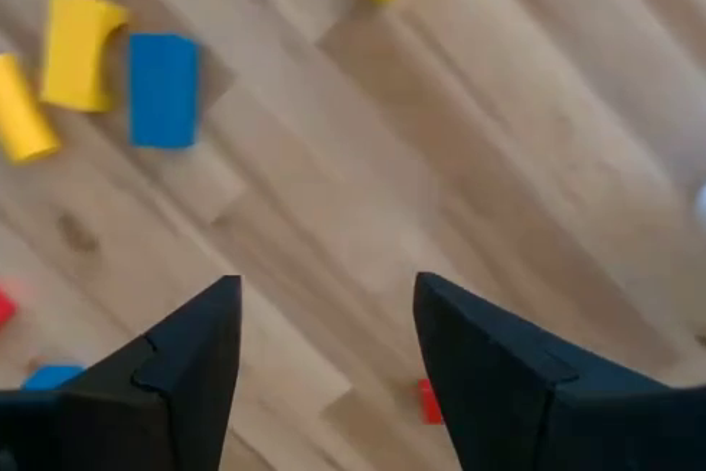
From the camera's view, is the claim 'the blue block near (x=162, y=90) is not right of the yellow cylinder near (x=13, y=105)' mistaken?

Yes

If this photo were mirrored by mistake, on which side of the blue block near (x=162, y=90) would the yellow cylinder near (x=13, y=105) appear, right or left?

Right

Which way should the camera turn, right or left, for the yellow block near (x=79, y=51) to leave the frame before whatever is at the centre of the current view does?

Right

